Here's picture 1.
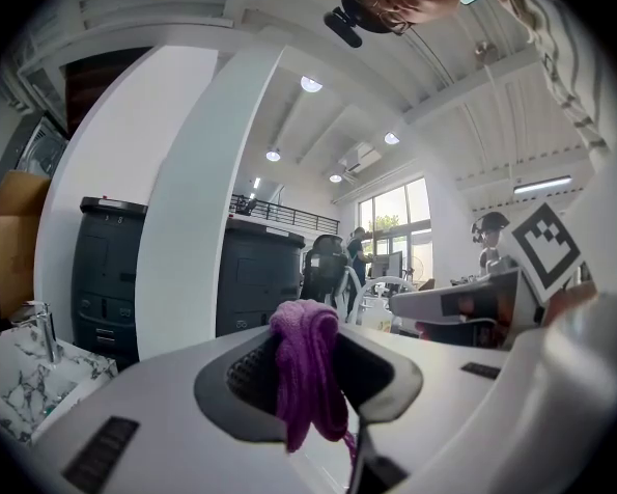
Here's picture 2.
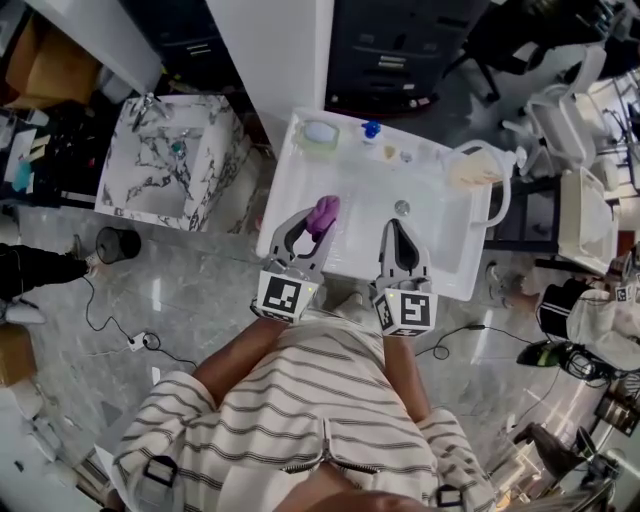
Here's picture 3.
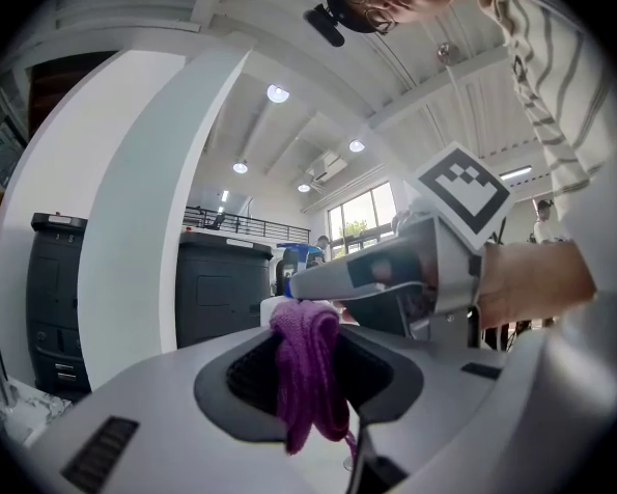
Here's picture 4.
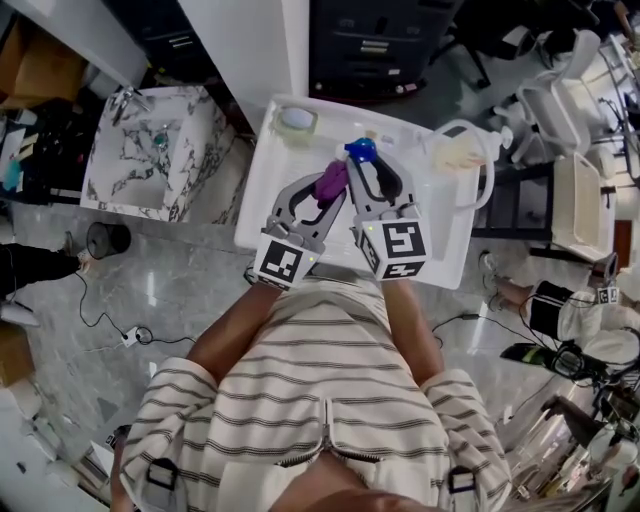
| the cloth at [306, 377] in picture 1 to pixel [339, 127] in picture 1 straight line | 5.85 m. |
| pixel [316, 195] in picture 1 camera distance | 6.66 m. |
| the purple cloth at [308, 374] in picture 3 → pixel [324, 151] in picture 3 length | 6.08 m. |
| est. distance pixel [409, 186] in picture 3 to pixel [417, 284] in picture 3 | 0.06 m. |
